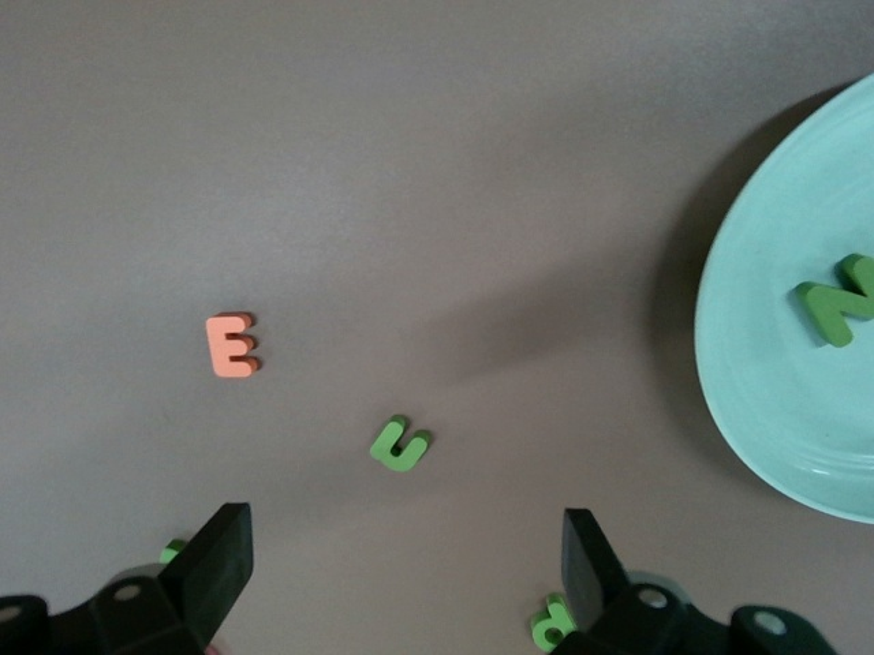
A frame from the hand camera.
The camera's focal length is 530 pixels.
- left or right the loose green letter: Left
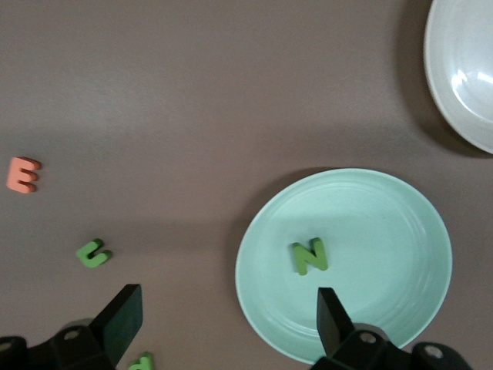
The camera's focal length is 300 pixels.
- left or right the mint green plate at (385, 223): Right
